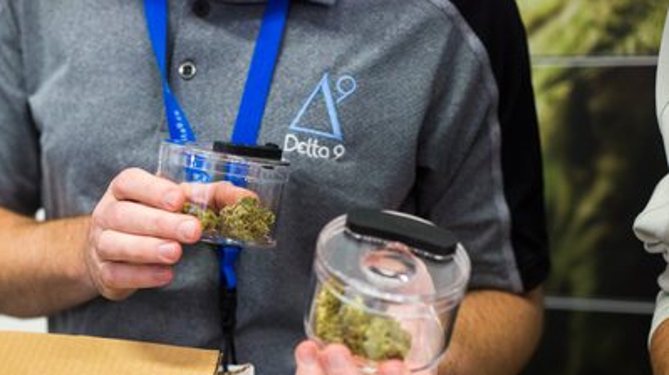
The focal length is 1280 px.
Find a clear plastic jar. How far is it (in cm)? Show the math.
Pixel: (386, 288)
Edges: (317, 245), (453, 327)
Span in pixels = sqrt((453 - 317)^2 + (327 - 245)^2) = 159 px
Actual span ≈ 9.0 cm
Depth = focal length * actual span / span in pixels = 1280 * 9.0 / 159 = 72.5 cm
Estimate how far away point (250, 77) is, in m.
0.923
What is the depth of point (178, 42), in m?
0.958
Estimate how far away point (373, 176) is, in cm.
94.6
